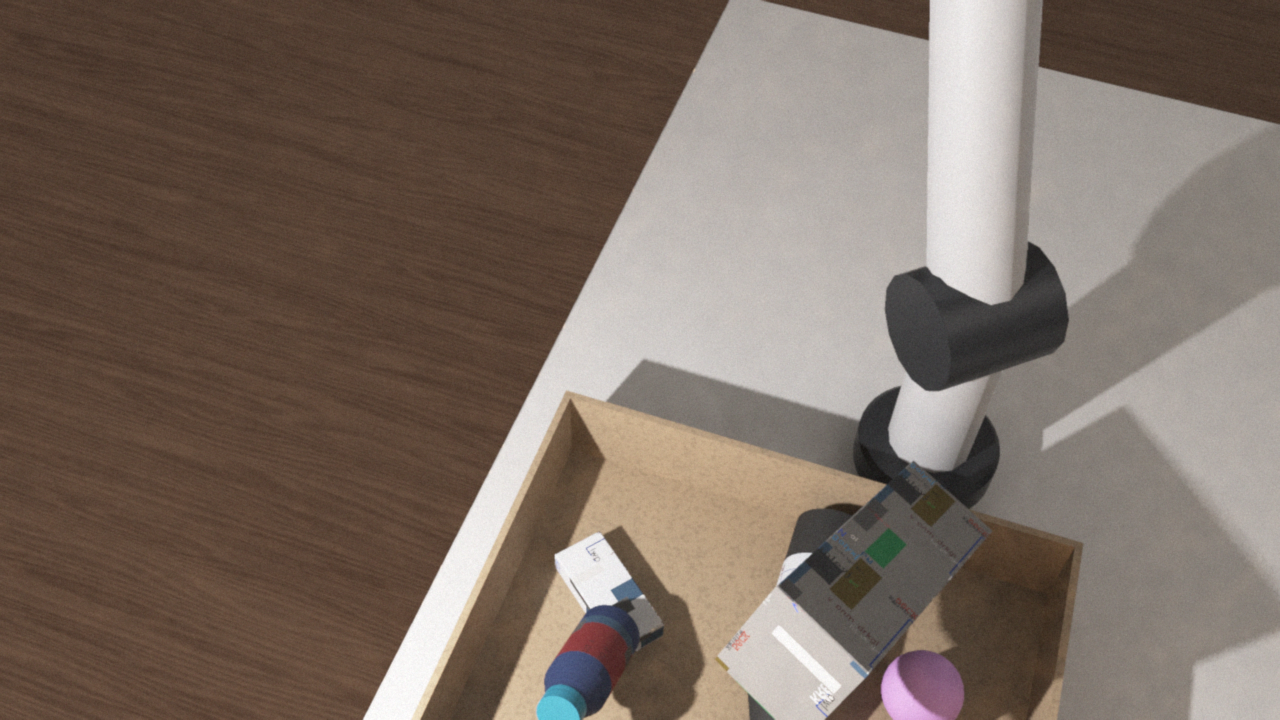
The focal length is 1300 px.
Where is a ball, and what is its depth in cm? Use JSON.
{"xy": [922, 687], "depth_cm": 88.6}
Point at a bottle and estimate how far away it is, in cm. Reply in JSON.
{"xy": [589, 664], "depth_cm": 85.7}
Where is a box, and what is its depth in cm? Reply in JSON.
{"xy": [607, 584], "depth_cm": 96.4}
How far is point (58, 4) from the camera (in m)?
2.738
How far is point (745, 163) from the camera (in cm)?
127.6
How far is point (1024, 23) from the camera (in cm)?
77.2
